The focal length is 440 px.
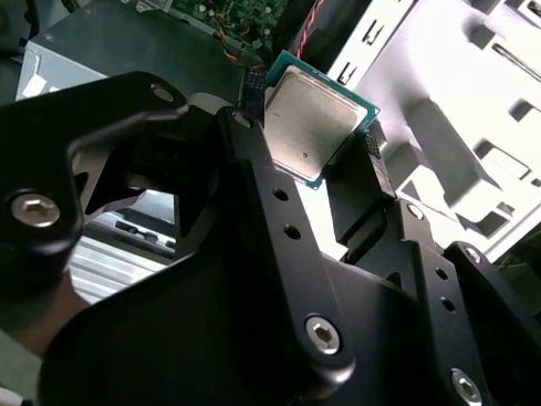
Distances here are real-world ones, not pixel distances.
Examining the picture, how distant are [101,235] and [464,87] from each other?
32.7cm

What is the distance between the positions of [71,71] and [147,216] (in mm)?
98

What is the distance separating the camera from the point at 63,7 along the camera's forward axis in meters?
0.349

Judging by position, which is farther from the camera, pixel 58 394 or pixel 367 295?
pixel 367 295

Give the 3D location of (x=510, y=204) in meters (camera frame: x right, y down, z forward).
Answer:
(0.263, 0.001, 0.475)

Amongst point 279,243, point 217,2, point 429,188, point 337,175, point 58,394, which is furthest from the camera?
point 429,188

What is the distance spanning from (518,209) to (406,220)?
430mm

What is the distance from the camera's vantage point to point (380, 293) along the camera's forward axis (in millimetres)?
93

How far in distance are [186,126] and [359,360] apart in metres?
0.070

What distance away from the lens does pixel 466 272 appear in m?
0.121

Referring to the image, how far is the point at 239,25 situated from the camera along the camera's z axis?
0.349m

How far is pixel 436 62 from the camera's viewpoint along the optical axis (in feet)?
1.242

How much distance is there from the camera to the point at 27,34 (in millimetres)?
362

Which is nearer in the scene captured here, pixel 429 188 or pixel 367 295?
pixel 367 295

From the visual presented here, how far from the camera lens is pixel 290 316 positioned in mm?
66

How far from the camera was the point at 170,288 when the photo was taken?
0.071 meters

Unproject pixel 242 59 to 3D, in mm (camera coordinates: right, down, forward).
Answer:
(-22, -117, 356)

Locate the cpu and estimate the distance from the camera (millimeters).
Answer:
(308, 125), 150 millimeters
